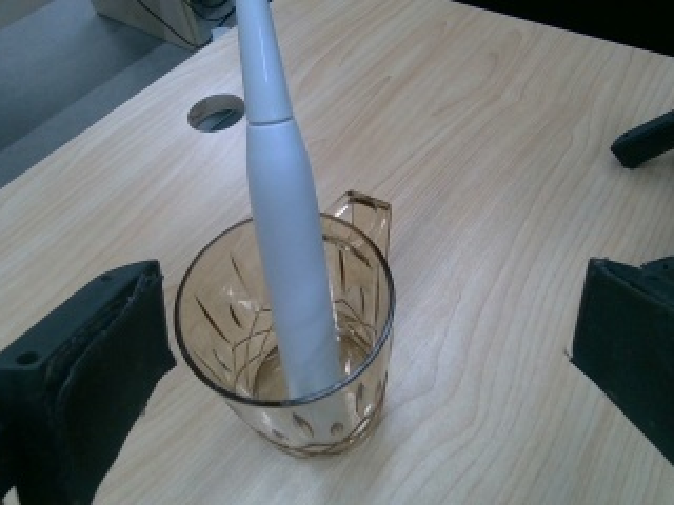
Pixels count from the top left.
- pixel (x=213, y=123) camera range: 38 centimeters
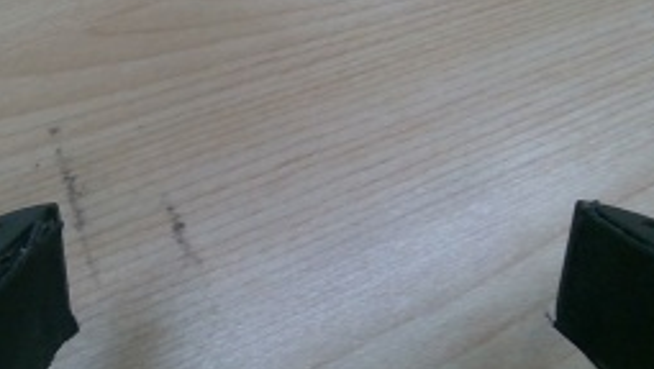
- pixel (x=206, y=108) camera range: 14 centimeters
